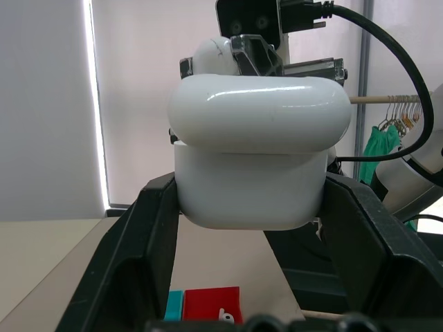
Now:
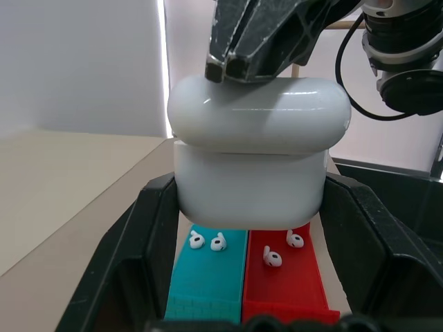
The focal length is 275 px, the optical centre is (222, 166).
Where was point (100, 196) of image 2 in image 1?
[24, 292]
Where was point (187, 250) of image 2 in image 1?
out of view
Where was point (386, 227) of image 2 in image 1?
on the gripper
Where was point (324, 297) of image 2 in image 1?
out of view
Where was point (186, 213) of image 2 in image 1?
on the gripper
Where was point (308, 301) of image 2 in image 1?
out of view
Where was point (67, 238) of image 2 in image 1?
out of view
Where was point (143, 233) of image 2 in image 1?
on the gripper
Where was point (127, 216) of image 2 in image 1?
on the gripper
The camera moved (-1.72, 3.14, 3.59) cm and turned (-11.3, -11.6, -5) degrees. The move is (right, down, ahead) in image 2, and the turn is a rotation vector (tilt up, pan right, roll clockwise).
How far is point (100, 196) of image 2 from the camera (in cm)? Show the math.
Same point in image 1: (24, 292)
Lens distortion: too large to triangulate
Depth ≈ 45.9 cm
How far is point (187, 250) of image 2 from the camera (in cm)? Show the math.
Same point in image 1: out of view, so can't triangulate
Depth ≈ 30.7 cm
